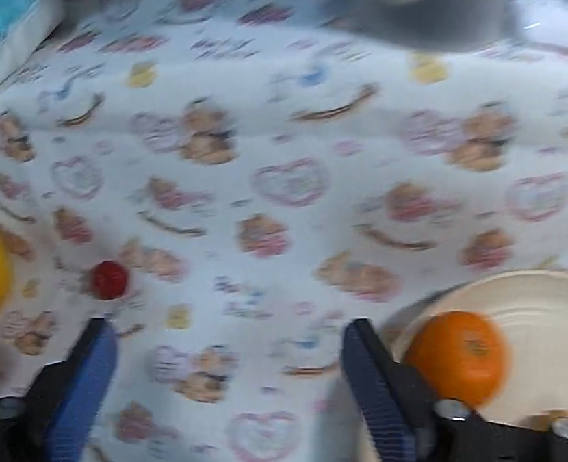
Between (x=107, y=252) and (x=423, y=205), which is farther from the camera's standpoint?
(x=107, y=252)

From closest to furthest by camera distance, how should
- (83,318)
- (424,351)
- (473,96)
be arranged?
(473,96) → (424,351) → (83,318)

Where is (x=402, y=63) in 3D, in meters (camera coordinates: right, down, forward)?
(0.051, -0.070, 0.163)

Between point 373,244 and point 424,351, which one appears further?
point 373,244

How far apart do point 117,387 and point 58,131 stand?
0.509 feet

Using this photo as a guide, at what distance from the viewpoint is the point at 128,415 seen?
0.692ft

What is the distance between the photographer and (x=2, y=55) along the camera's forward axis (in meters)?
0.203

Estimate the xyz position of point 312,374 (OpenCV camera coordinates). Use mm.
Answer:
(17, 79, 223)

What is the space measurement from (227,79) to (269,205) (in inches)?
2.90

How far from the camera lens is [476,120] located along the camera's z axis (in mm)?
170

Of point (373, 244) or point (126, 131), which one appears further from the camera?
point (373, 244)

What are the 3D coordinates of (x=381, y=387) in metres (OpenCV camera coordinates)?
(0.023, 0.036, 0.090)

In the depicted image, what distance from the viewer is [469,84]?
0.160 m

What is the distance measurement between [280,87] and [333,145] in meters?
0.037

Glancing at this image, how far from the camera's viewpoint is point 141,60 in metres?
0.192

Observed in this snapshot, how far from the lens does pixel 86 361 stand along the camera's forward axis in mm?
91

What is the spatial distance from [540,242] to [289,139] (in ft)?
0.510

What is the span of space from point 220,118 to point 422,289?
0.153 m

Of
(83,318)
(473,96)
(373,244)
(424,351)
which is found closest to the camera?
(473,96)

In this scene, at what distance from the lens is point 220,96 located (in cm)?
18.1

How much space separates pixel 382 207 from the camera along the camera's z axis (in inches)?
8.40

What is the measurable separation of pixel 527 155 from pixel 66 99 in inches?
9.30

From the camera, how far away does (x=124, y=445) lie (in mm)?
197
